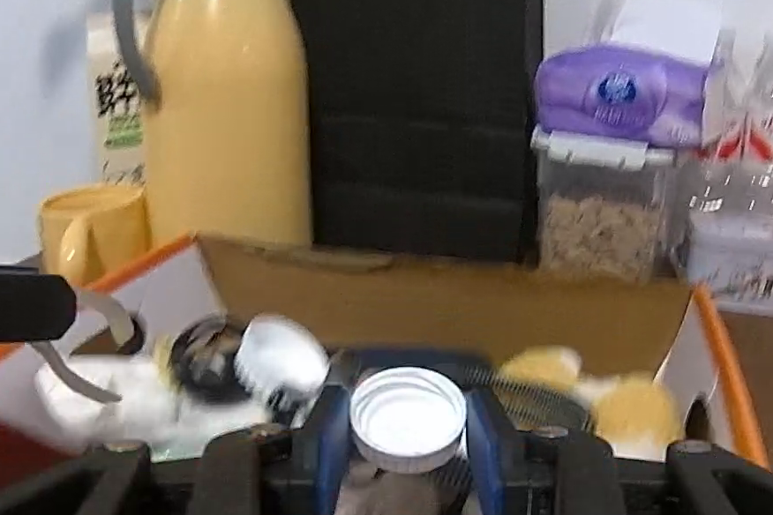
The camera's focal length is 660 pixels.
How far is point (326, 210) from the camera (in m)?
0.611
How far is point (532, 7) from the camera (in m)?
0.504
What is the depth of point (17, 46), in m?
0.835
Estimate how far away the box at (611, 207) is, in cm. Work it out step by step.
Real span ≈ 10.6 cm
Endpoints: (539, 199), (668, 215)
Apparent span = sqrt((668 - 539)^2 + (215 - 199)^2) = 130 px
Depth = focal length * real span / apparent span = 660 * 10.6 / 130 = 53.8 cm
